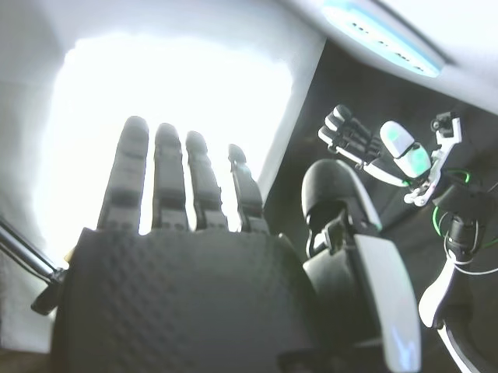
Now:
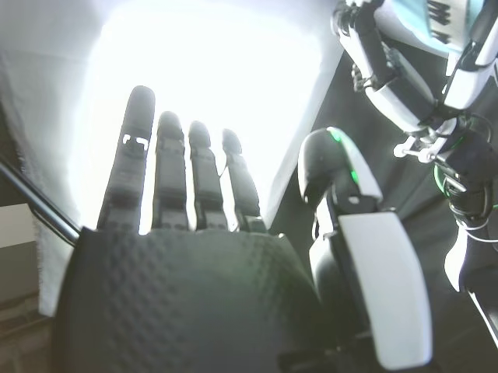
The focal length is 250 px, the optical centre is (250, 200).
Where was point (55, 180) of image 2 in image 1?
[18, 207]
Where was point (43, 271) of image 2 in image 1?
[4, 301]
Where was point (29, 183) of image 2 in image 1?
out of view
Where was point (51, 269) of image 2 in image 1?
[13, 299]
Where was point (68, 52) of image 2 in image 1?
[30, 79]
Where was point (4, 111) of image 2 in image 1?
out of view
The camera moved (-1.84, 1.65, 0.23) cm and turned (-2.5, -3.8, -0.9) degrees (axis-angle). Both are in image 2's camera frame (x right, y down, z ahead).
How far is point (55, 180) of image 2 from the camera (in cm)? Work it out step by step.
Match in image 1: (18, 207)
Lens distortion: too large to triangulate
Depth by eye ~ 30.8 cm
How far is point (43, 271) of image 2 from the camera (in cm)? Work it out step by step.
Match in image 1: (4, 301)
Lens distortion: too large to triangulate
Depth by eye ~ 32.7 cm
